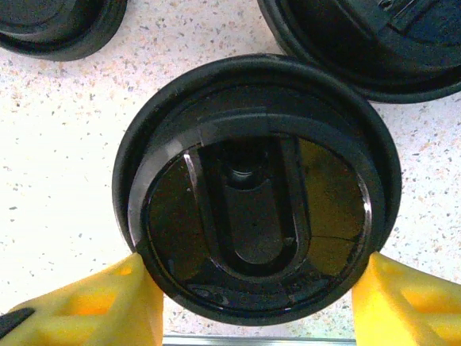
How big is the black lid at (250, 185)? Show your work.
True size ≈ 7.7 cm
Endpoints: (143, 108), (363, 268)
Apparent size = √((363 - 143)² + (268 - 108)²) = 272 px
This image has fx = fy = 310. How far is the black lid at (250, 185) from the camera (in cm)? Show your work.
Depth = focal length · true size / apparent size = 310 · 7.7 / 272 = 8.8 cm
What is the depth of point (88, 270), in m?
0.23
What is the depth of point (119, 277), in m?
0.08
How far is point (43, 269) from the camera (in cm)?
22.4
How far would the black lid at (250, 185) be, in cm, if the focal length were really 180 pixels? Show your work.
Depth = focal length · true size / apparent size = 180 · 7.7 / 272 = 5.1 cm
